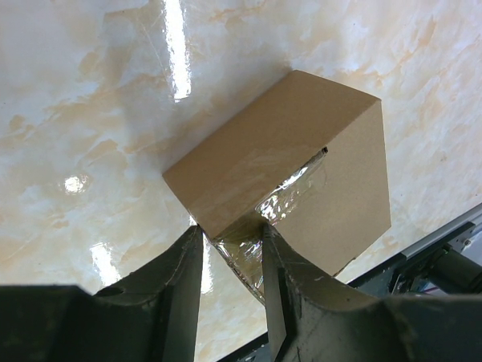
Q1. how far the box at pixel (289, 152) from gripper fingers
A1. I'd put it at 1.8 inches.

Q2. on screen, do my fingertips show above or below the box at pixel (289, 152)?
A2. The fingertips appear below the box at pixel (289, 152) in the image.

